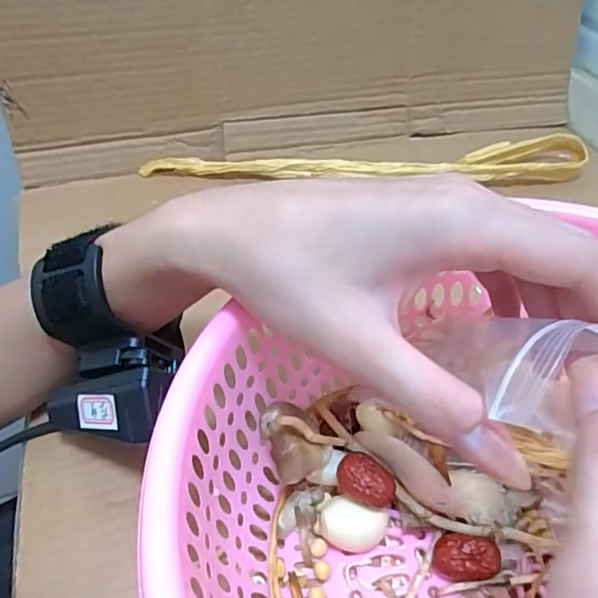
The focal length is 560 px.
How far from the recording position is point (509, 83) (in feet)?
1.62

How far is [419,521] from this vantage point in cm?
23.6

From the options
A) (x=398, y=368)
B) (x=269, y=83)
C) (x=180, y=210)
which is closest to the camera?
(x=398, y=368)

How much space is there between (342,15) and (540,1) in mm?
171

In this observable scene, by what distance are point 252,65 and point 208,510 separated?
349 millimetres

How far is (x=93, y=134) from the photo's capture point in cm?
41.2

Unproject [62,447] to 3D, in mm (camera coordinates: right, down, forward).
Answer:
(-114, 71, 269)

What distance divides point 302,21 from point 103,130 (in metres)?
0.17

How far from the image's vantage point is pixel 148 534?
16.3 cm

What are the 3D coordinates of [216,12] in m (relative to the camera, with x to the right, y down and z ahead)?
(-0.059, -0.206, 0.404)

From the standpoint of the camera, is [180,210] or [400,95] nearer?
[180,210]

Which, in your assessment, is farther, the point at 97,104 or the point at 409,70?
the point at 409,70

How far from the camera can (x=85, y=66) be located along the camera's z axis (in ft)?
1.28

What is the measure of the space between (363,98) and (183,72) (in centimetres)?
15.0

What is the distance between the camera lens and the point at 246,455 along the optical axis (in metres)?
0.23

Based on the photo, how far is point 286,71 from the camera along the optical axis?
1.460 ft

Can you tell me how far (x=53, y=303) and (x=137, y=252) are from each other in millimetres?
45

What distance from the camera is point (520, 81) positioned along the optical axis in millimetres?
494

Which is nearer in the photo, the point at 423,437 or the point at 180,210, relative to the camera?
the point at 180,210

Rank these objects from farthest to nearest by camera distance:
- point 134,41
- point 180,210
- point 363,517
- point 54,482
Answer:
1. point 134,41
2. point 54,482
3. point 363,517
4. point 180,210

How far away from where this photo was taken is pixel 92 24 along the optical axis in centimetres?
37.6

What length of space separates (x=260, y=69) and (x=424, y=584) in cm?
37.2

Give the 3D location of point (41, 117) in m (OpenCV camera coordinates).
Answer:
(-0.182, -0.128, 0.396)
